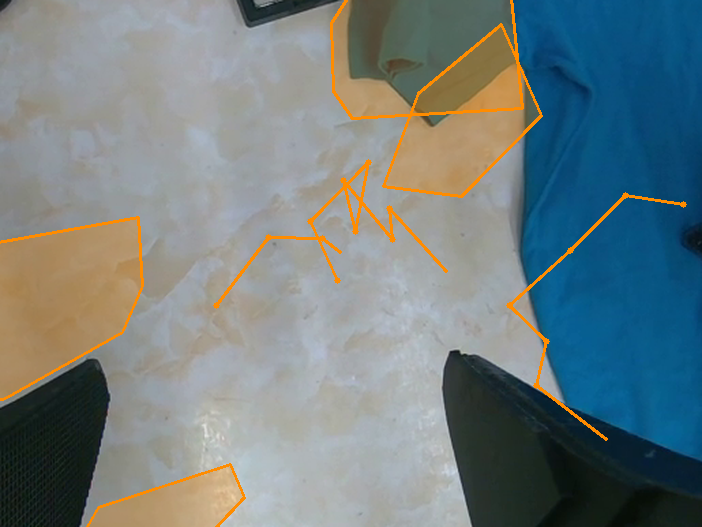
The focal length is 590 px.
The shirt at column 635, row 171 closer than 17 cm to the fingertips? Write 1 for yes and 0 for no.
0
